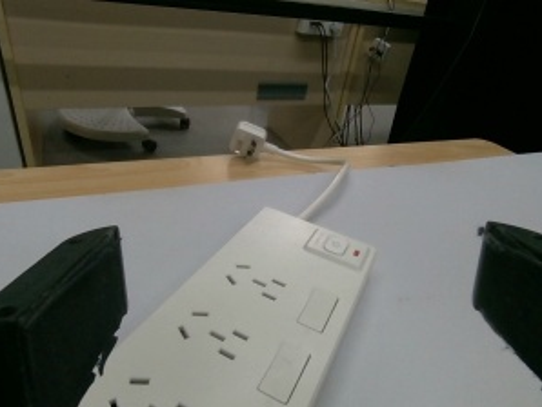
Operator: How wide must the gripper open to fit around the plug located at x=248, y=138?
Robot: Best guess: 0.036 m.
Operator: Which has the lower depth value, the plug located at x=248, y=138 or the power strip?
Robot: That would be the power strip.
